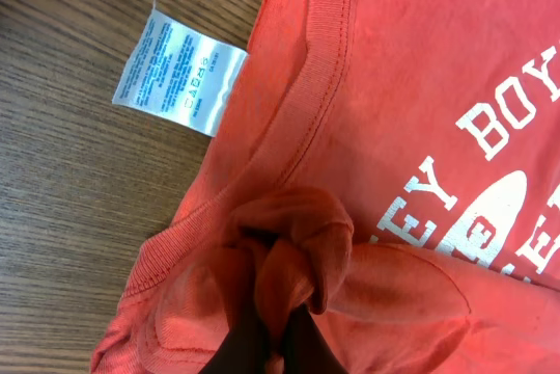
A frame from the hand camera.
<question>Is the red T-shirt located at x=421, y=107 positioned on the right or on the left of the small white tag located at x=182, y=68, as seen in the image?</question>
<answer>right</answer>
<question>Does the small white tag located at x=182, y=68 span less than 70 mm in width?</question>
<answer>yes</answer>
